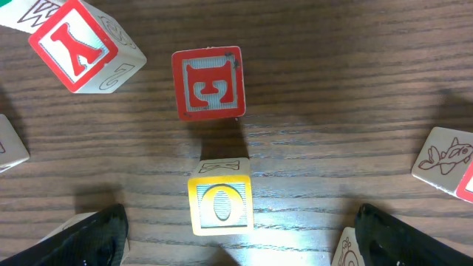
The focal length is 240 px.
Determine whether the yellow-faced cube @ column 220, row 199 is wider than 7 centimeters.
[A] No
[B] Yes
A
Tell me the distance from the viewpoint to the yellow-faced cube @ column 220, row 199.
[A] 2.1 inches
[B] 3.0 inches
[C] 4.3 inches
C
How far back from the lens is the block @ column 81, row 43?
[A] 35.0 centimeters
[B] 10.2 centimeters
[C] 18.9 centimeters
B
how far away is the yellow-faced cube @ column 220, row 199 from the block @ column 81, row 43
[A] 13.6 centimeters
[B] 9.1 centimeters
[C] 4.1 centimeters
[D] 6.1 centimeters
B
